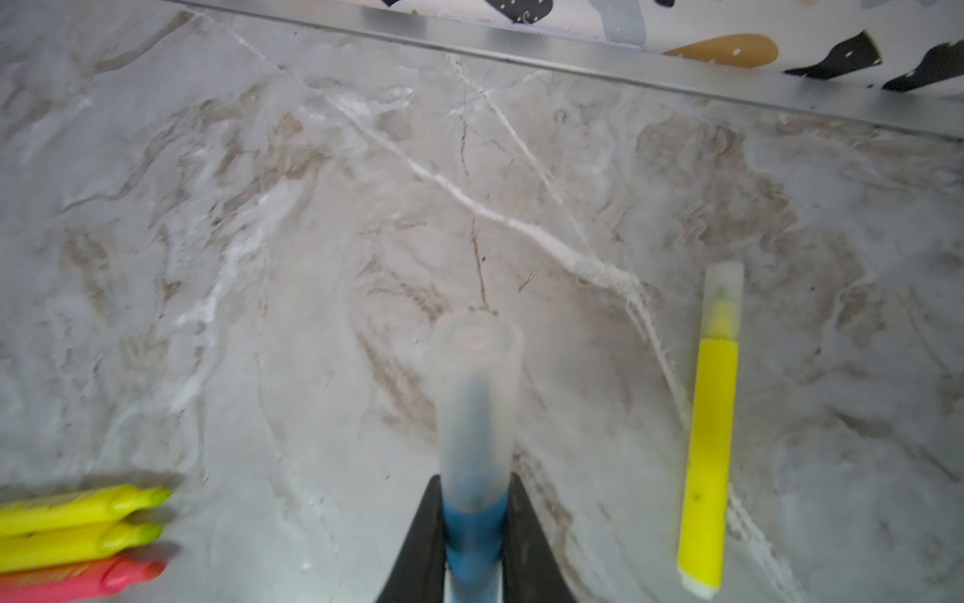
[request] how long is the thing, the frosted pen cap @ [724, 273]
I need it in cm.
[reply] 4 cm.
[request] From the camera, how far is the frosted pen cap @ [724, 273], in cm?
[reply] 16 cm.
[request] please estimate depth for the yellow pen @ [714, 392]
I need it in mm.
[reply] 149 mm.
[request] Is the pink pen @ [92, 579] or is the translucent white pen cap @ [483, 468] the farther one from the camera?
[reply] The pink pen.
